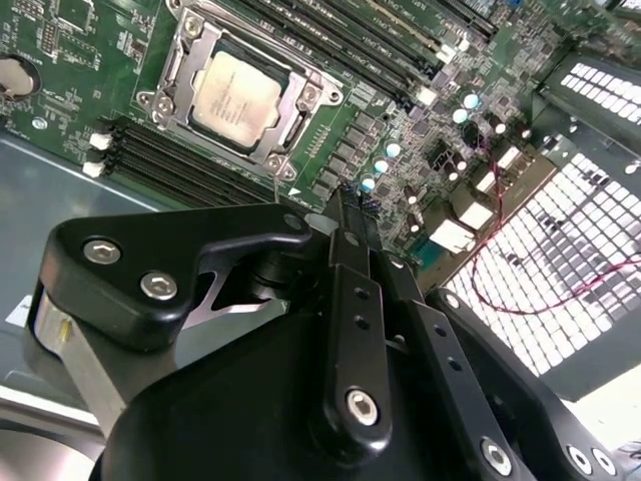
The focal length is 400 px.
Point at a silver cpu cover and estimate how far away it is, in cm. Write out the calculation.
Location: (241, 99)
Opposite edges: (206, 147), (263, 32)
Span in pixels = sqrt((263 - 206)^2 + (147 - 32)^2) = 128 px
Real span ≈ 7.4 cm
Depth = focal length * real span / span in pixels = 400 * 7.4 / 128 = 23.1 cm
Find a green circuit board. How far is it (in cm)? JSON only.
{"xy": [96, 52], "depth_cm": 21.5}
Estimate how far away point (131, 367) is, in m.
0.067
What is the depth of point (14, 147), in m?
0.239
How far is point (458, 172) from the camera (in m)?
0.240
